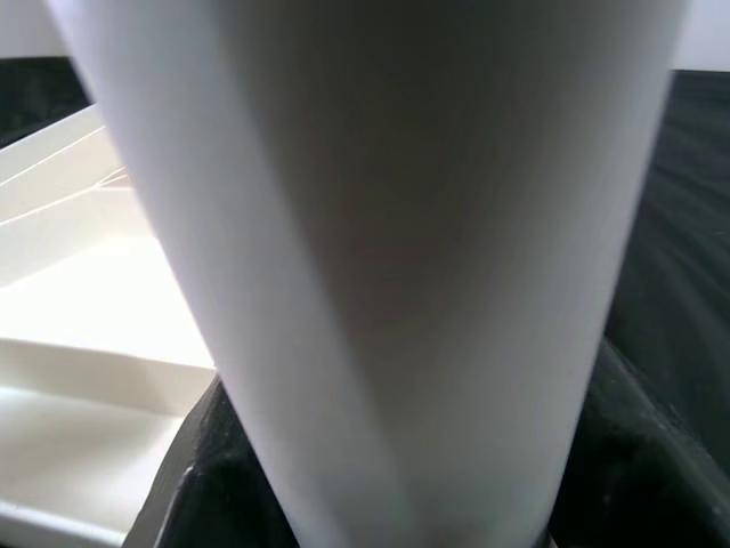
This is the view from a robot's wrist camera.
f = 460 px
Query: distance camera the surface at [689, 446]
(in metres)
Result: 0.057 m
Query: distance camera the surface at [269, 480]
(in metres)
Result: 0.061 m
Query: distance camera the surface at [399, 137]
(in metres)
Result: 0.040 m
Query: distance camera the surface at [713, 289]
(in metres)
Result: 0.246 m
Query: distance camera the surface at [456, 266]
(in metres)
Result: 0.047 m
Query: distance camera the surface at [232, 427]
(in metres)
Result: 0.061 m
